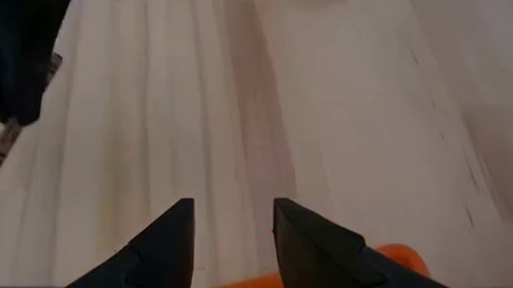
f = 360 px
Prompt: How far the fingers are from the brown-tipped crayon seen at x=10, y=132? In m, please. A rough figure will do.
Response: It's 0.14 m.

